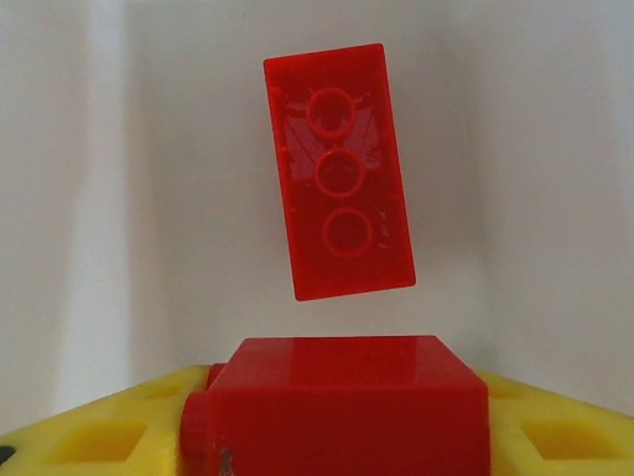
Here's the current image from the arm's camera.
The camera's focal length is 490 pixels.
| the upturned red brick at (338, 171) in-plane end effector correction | 0.2 centimetres right, 2.6 centimetres up |
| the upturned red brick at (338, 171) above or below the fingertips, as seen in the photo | above |
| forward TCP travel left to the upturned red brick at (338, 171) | 4.9 centimetres |
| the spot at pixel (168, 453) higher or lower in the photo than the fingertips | lower |
